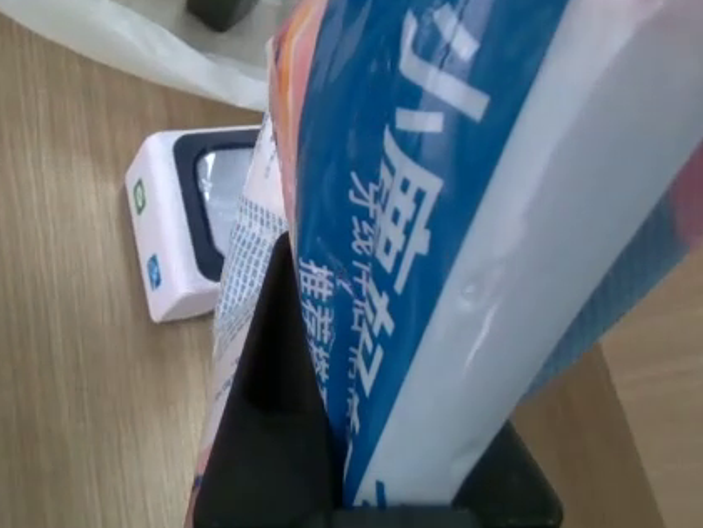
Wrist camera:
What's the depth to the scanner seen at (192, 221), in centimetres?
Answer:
27.5
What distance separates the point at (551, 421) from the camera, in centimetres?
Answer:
43.8
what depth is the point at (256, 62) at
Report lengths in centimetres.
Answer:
39.8
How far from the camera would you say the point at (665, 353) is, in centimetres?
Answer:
44.5
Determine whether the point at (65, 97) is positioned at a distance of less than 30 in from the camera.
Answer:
yes
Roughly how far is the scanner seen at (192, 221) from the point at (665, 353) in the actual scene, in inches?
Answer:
14.7
